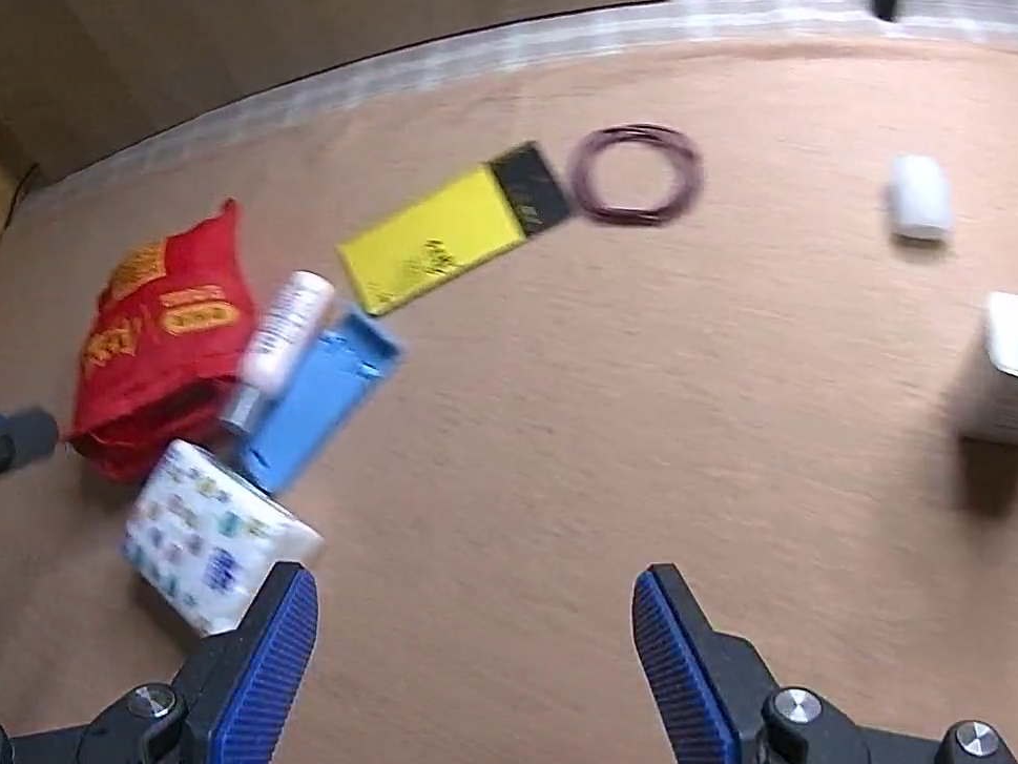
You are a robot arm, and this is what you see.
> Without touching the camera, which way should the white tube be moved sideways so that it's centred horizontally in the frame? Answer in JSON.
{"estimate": "right"}
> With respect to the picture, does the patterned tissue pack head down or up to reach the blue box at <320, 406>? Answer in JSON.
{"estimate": "up"}
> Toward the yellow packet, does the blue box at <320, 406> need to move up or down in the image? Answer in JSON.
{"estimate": "up"}
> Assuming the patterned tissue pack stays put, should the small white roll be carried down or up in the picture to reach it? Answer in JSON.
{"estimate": "down"}
